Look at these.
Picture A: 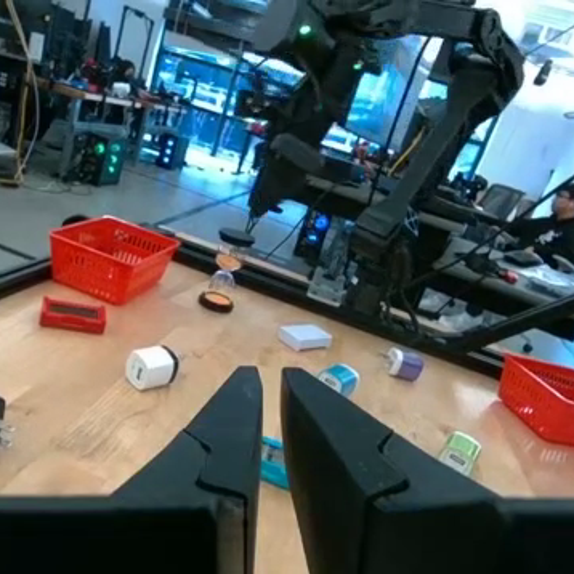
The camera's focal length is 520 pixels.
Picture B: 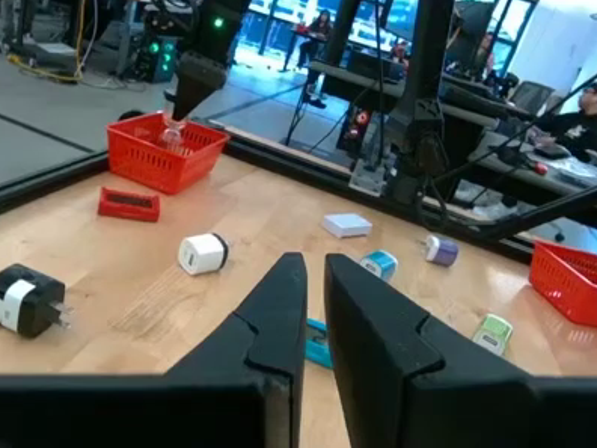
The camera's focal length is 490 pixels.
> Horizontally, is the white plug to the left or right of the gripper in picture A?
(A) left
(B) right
A
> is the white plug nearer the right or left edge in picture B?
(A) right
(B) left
B
